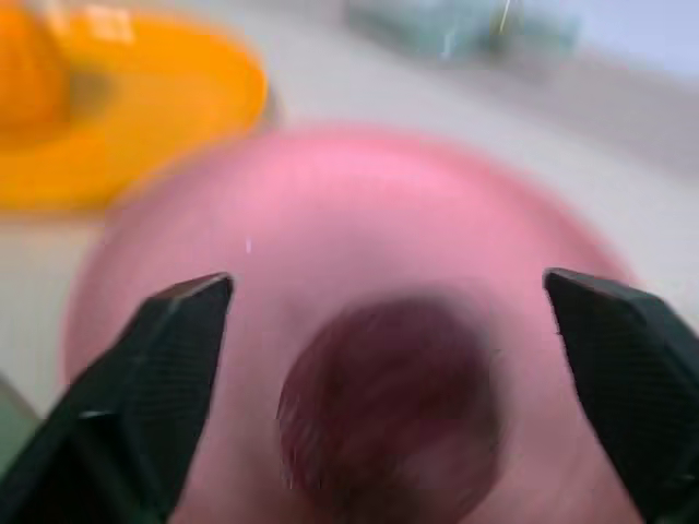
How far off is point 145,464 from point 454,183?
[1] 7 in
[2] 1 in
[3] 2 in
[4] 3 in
[1]
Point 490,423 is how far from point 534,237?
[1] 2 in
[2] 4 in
[2]
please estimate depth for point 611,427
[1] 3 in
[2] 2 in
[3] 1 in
[1]
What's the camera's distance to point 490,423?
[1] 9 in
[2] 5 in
[2]
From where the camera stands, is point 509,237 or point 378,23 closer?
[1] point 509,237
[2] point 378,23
[1]
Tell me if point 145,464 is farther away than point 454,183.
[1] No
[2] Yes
[1]
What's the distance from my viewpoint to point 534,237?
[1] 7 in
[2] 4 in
[1]
